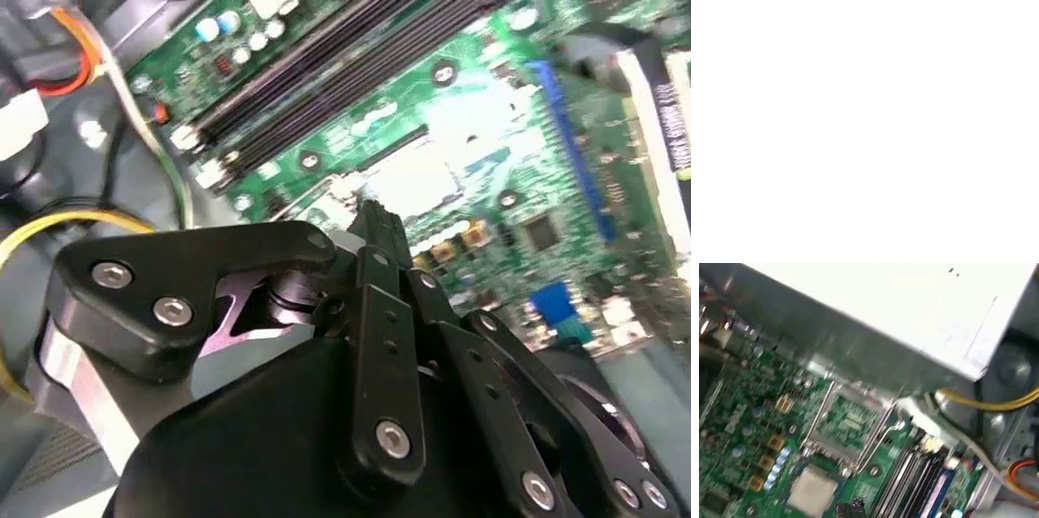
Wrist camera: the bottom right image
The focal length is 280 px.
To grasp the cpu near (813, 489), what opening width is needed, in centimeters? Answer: Somewhere near 3.5 centimeters.
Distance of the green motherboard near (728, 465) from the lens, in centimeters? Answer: Maybe 23.1 centimeters.
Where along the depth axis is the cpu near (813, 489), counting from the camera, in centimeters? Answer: The cpu near (813, 489) sits about 22.6 centimeters away.
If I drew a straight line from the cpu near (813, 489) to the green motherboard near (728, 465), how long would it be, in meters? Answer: Looks like 0.073 meters.
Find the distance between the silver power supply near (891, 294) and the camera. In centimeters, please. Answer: Estimated at 9.2 centimeters.
